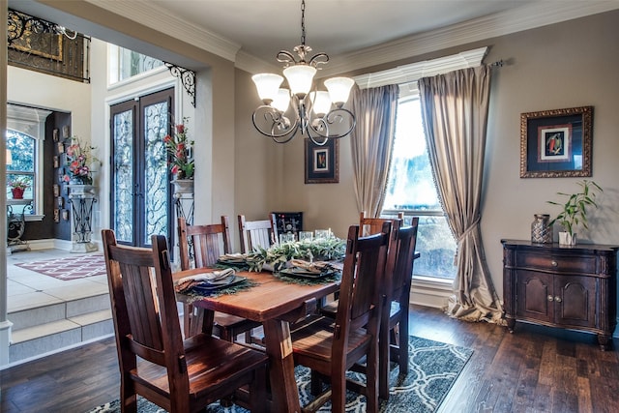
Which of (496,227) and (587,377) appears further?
(496,227)

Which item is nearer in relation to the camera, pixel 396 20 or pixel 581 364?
pixel 581 364

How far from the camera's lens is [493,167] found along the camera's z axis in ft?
11.9

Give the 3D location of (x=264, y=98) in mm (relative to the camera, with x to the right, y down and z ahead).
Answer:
(-324, -781, 2568)

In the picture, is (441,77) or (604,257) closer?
(604,257)

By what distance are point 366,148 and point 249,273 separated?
2.65 metres

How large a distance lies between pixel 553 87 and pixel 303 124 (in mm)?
2462

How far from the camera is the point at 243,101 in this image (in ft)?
14.9

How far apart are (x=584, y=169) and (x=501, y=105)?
947 mm

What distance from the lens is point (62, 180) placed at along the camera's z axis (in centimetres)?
643

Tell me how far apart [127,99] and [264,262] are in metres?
4.74

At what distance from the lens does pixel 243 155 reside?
461 cm

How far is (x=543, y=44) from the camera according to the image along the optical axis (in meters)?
3.37

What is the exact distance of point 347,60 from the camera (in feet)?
14.9

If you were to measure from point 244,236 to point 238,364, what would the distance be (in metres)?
1.35

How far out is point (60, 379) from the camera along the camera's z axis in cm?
238

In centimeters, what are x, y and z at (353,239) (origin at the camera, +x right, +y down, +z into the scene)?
(20, 15, 159)

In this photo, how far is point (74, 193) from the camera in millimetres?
6195

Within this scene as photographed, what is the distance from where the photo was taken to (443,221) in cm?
400

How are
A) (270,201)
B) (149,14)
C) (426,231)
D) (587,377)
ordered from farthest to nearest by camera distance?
(270,201) → (426,231) → (149,14) → (587,377)

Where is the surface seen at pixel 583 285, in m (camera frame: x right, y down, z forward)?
(2.22, 0.64, 2.88)

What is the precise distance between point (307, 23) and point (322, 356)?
3.23 m

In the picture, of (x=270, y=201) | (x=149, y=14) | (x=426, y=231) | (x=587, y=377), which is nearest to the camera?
(x=587, y=377)
